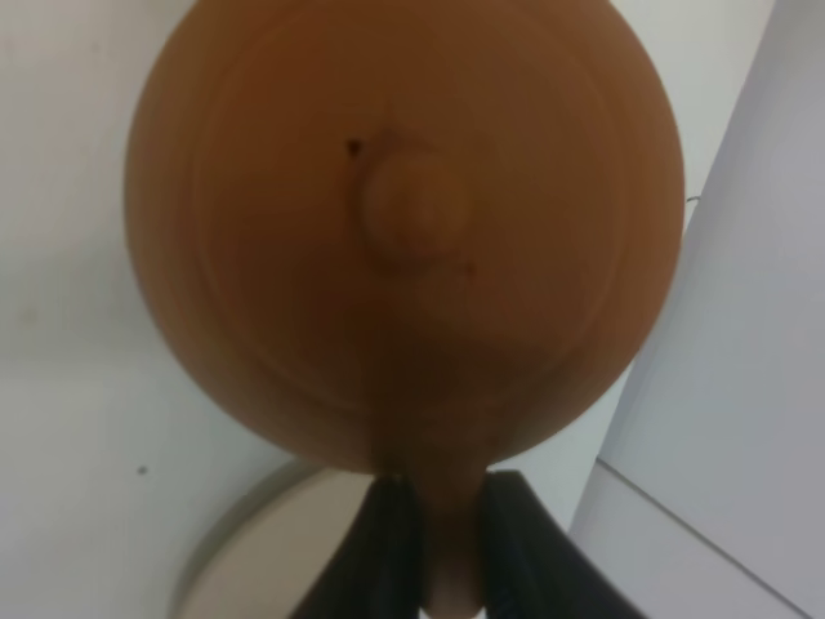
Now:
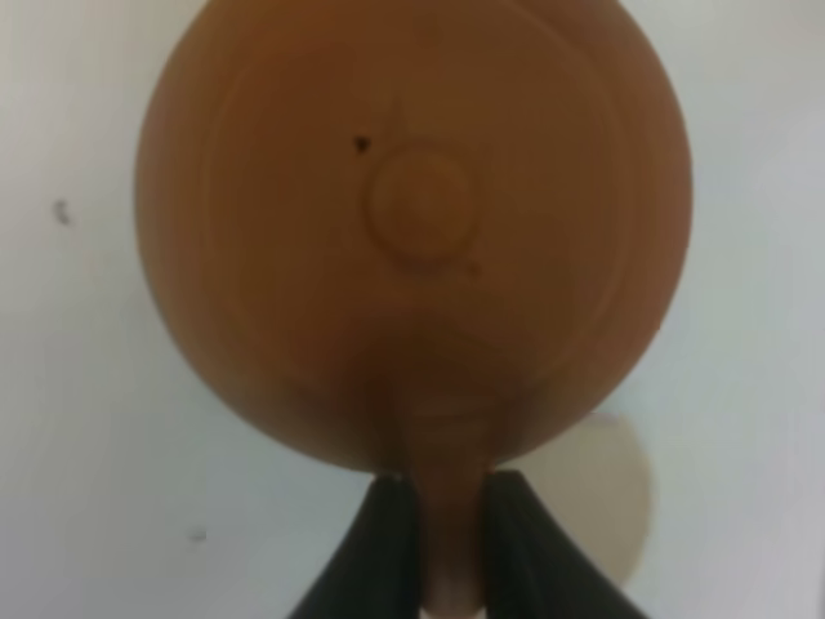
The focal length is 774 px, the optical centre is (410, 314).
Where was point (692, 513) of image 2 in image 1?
hidden
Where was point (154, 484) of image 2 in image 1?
out of view
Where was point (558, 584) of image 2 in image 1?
on the gripper
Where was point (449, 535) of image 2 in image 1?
moved
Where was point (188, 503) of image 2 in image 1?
out of view
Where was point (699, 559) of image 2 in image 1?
hidden
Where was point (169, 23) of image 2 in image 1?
out of view
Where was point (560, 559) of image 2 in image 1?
on the gripper
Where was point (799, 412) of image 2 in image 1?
[564, 456]
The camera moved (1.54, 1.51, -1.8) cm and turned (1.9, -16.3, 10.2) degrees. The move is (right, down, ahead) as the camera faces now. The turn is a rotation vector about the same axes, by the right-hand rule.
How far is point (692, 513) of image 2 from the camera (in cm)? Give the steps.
In image 1: hidden, so can't triangulate
Depth by eye ≈ 37.5 cm
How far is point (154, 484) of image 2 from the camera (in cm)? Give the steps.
In image 1: out of view, so can't triangulate
Depth by eye ≈ 21.3 cm
